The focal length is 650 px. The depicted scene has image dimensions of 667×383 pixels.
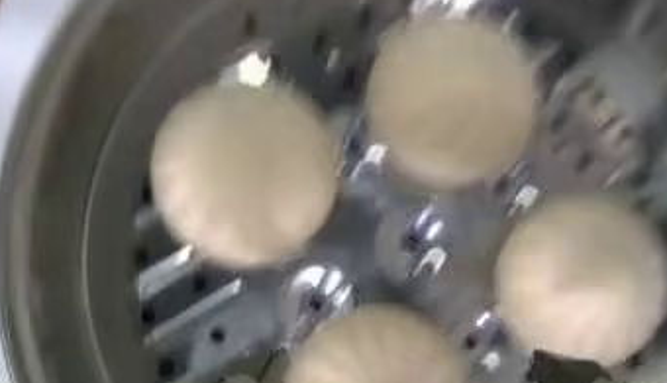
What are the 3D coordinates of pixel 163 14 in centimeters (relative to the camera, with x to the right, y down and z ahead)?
(-6.8, -7.1, 27.2)

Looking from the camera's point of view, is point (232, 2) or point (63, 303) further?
point (232, 2)

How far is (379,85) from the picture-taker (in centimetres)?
28.2

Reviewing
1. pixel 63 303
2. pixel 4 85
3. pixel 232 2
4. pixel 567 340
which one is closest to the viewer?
pixel 63 303

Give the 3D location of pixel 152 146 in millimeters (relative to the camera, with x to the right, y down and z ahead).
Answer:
(-77, -19, 286)

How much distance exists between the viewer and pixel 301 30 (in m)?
0.304

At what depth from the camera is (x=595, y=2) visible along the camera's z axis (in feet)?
0.938

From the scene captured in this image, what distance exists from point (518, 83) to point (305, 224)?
10.8 cm

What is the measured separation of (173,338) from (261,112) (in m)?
0.100

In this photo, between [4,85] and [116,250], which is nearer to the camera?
[116,250]

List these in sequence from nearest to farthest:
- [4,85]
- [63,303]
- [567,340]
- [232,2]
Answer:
[63,303], [567,340], [232,2], [4,85]

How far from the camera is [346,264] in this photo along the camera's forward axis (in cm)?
28.7

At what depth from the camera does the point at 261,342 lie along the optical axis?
277 millimetres

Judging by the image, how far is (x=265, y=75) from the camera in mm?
299

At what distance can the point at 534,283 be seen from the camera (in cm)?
26.5

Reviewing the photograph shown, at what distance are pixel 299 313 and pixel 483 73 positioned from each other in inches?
5.02

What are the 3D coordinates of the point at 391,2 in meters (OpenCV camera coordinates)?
(0.028, -0.089, 0.309)

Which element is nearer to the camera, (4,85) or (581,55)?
(581,55)

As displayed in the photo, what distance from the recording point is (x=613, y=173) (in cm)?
29.5

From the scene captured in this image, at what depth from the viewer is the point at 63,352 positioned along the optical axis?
0.224 meters

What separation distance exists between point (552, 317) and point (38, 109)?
20.8 cm

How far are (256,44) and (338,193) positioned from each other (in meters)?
0.078
